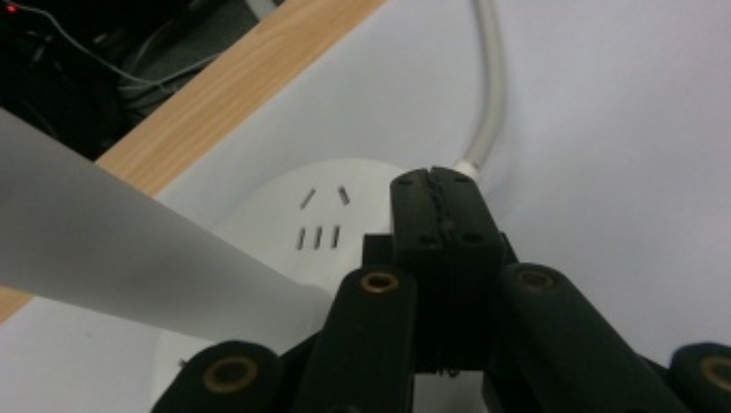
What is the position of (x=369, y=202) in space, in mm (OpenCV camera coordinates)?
(2, -1, 144)

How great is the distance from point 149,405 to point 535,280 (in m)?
0.173

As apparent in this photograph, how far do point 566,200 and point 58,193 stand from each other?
137 mm

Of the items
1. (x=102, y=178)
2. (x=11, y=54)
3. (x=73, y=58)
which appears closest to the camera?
(x=102, y=178)

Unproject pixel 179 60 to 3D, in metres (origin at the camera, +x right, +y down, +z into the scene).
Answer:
(-0.617, -0.486, 1.527)

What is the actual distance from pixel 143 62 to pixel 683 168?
70.63 inches

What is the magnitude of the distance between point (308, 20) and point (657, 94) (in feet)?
0.681

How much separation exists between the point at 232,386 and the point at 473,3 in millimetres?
196

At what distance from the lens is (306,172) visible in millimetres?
161

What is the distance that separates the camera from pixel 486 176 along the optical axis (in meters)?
0.164

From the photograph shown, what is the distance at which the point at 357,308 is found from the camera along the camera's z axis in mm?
66

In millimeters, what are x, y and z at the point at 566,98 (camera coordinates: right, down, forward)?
(74, -40, 163)

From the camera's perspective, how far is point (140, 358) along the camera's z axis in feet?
0.646

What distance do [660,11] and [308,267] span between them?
15.7 centimetres

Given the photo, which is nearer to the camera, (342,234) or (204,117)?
(342,234)

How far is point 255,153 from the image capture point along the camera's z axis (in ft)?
0.732

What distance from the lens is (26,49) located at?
1476mm

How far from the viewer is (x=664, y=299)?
0.409ft

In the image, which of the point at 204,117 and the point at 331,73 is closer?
the point at 331,73

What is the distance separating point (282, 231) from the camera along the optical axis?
0.505 ft

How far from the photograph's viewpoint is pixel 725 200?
0.128m

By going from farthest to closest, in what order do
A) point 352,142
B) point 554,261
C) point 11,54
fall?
point 11,54 > point 352,142 > point 554,261

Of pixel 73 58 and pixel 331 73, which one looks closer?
pixel 331 73
